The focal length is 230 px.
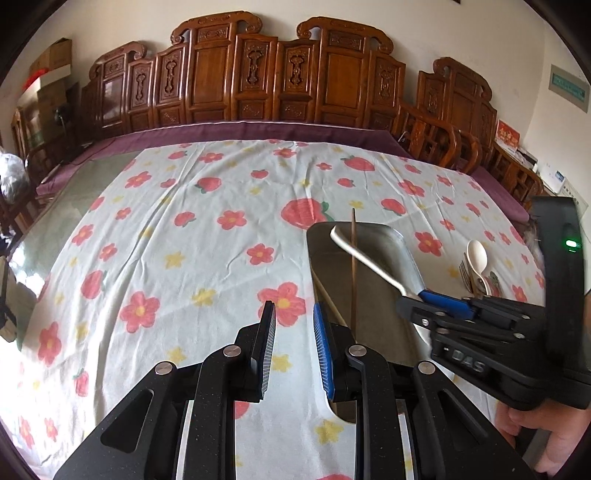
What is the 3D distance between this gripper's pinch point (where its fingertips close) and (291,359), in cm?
10.1

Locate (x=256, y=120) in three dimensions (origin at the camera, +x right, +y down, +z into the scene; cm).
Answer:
(-19.8, -67.8, 102.7)

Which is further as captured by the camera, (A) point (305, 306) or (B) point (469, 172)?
(B) point (469, 172)

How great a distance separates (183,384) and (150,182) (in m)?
0.462

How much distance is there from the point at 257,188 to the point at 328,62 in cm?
100.6

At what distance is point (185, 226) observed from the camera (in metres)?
0.311

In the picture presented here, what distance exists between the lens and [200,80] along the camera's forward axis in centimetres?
87.7

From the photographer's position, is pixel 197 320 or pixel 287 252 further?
pixel 287 252

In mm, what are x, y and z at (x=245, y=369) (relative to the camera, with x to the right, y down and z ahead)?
(-19, 44, 76)

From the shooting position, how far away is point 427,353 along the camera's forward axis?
209 millimetres

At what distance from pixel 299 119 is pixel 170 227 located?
3.294 ft

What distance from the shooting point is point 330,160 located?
490 millimetres

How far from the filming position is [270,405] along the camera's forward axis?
0.558 feet

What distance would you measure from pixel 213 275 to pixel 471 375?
0.872 feet

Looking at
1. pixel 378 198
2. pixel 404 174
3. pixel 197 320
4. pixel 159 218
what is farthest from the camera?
pixel 404 174

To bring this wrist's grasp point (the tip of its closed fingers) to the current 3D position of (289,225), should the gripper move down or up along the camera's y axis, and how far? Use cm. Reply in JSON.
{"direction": "up", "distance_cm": 7.3}

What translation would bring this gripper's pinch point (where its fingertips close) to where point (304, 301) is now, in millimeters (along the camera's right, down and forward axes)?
(11, 20, 118)

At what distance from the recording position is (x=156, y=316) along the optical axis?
214 millimetres

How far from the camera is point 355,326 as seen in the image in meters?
0.230

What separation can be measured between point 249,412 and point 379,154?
0.638 meters

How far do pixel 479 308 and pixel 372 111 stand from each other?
3.947ft

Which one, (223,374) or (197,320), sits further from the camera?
(197,320)

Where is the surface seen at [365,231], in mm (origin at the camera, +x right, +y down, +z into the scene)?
(86, -24, 268)

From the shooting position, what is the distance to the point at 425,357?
0.206 metres

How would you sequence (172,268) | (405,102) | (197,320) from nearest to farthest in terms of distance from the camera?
(197,320) < (172,268) < (405,102)

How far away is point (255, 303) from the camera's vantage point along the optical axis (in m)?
0.241

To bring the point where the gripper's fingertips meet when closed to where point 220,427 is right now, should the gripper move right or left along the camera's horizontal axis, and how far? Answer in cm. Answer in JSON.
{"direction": "left", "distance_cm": 2.0}
